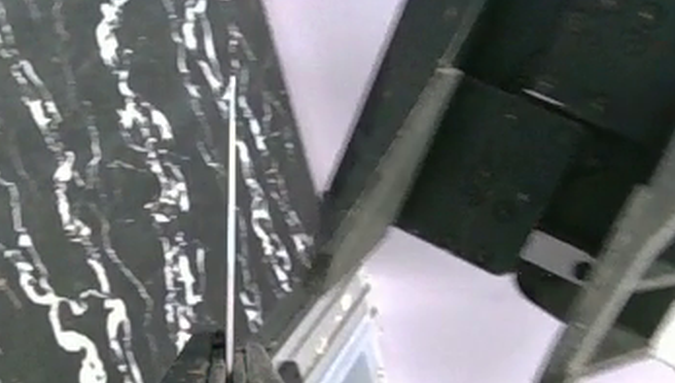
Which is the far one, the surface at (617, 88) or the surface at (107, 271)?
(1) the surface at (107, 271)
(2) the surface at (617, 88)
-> 1
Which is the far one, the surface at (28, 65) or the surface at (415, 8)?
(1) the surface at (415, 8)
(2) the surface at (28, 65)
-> 2
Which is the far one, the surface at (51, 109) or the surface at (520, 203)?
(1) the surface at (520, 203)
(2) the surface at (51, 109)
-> 2
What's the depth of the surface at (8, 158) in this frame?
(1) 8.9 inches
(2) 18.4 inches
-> 2
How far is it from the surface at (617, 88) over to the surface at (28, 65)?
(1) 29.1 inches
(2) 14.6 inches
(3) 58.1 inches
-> 2
